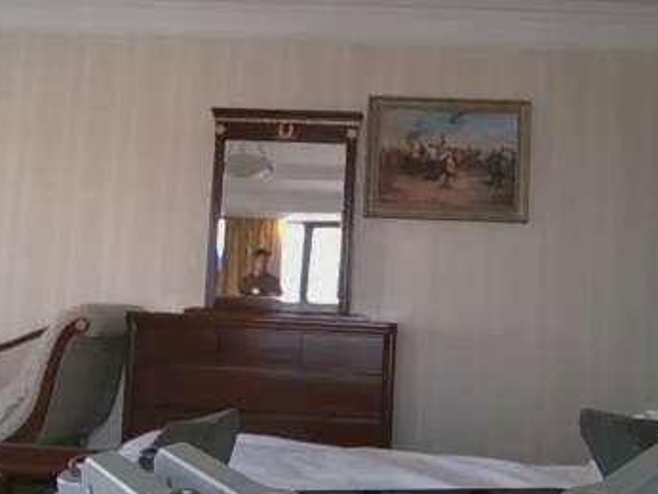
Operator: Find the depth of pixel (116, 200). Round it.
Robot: 3.8 meters.
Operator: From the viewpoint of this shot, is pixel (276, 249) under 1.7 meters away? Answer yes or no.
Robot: No.
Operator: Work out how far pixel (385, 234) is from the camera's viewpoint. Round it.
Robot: 3.6 meters.
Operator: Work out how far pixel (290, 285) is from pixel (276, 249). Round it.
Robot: 0.2 meters.
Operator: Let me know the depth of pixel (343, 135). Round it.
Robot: 3.7 meters.
